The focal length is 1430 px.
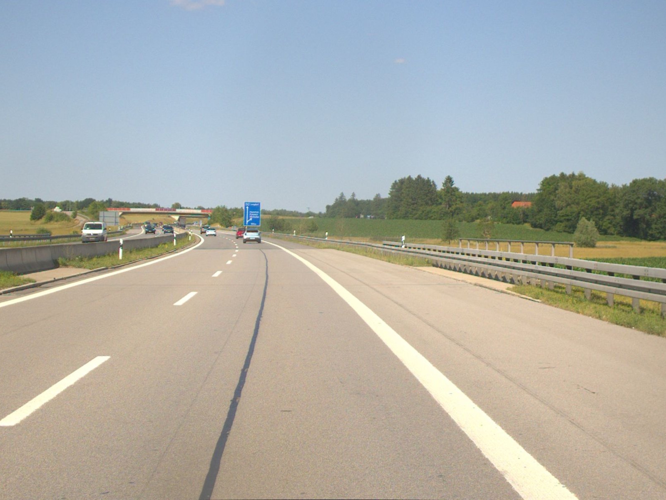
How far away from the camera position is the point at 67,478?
8824 mm

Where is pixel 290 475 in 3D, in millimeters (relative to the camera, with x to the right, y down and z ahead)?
(-263, 1394, 8875)

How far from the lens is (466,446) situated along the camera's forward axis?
10.1 m

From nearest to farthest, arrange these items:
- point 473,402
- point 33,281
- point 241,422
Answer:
1. point 241,422
2. point 473,402
3. point 33,281

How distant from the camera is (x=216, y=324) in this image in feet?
74.6

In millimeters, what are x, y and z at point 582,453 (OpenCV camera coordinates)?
(1707, 1379, 9783)

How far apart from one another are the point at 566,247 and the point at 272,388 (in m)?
25.0

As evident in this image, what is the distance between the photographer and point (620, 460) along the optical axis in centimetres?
948

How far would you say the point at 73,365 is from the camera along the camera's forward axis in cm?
1585

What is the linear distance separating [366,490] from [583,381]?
21.0 ft

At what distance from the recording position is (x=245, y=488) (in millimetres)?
8416

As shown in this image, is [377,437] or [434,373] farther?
[434,373]

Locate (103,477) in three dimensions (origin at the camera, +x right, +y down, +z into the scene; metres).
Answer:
(-1.42, 1.39, 8.79)

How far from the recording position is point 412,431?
10812 mm

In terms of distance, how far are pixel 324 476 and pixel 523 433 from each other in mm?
2341

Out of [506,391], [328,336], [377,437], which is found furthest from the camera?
[328,336]

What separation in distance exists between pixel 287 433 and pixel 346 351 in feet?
23.0

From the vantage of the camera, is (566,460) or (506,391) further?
(506,391)

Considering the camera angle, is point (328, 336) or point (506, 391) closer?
point (506, 391)

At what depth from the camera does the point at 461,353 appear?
1756cm

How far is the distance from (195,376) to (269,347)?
3.58 metres

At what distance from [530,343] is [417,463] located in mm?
10017

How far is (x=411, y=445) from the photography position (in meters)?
10.1
